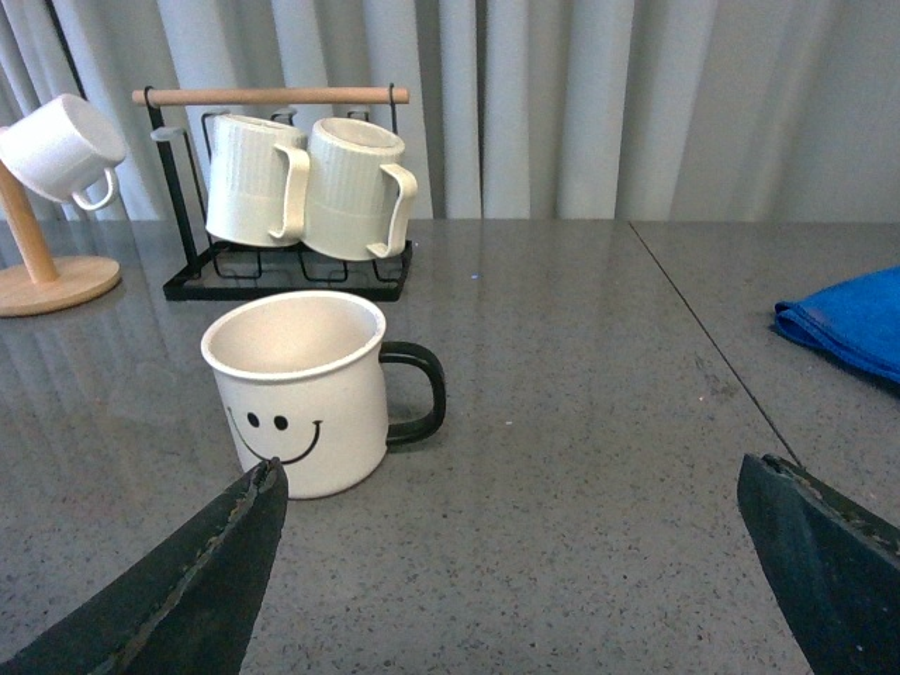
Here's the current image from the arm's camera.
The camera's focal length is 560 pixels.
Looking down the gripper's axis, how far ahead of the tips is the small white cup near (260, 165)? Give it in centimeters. 39.3 cm along the approach axis.
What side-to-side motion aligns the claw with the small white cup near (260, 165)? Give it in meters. 0.165 m to the left, more or less.
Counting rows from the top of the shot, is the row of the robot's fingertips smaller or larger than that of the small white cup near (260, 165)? The row number is larger for the robot's fingertips.
